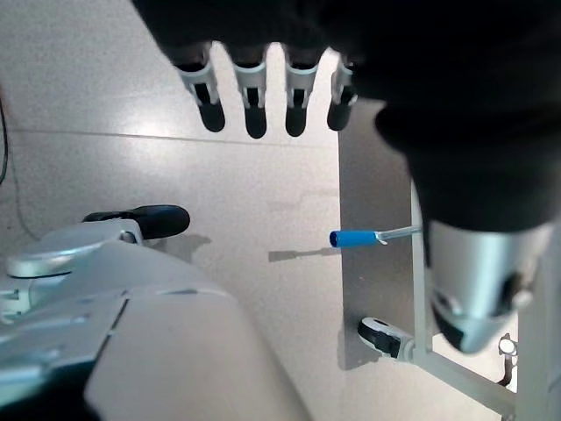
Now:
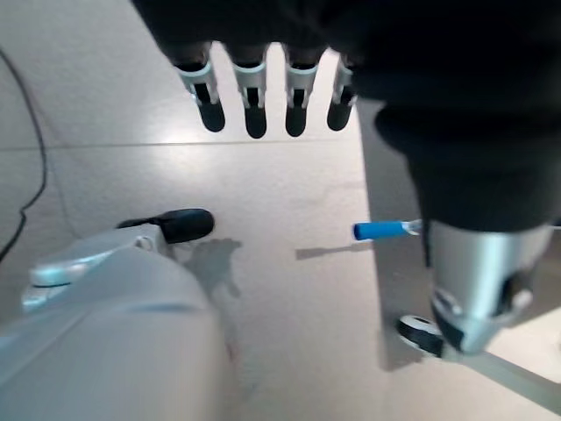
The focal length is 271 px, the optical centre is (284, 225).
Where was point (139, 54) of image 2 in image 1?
[122, 41]
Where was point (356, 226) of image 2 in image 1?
[333, 233]
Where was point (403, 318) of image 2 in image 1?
[364, 320]
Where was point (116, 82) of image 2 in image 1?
[94, 67]
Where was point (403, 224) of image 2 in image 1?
[376, 233]
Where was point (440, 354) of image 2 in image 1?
[396, 355]
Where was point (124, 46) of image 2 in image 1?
[106, 31]
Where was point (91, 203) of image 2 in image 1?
[58, 192]
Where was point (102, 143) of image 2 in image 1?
[75, 129]
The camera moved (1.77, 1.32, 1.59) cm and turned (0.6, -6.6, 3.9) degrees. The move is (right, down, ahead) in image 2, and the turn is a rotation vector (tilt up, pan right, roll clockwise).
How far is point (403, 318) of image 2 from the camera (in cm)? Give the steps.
Match in image 1: (364, 320)
Lens distortion: small
Corrected for the turn = (364, 320) rotated by (-0.6, 6.6, -3.9) degrees = (406, 320)
Shift in x = 406 − 403 = 3 px, too small to triangulate
Estimated depth ≈ 81.8 cm
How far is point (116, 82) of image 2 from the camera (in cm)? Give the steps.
Match in image 1: (94, 67)
Lens distortion: small
Corrected for the turn = (94, 67) rotated by (-0.6, 6.6, -3.9) degrees = (129, 93)
Shift in x = 129 − 116 = 13 px
Pixels from centre = 129 − 284 = -155 px
Depth = (focal length × move right − pixels from centre × move ahead) / shift = (271 × 1.77 − (-155) × 1.59) / 13 = (479.67 − (-246.45)) / 13 = 726.12 / 13 = 55.9 cm
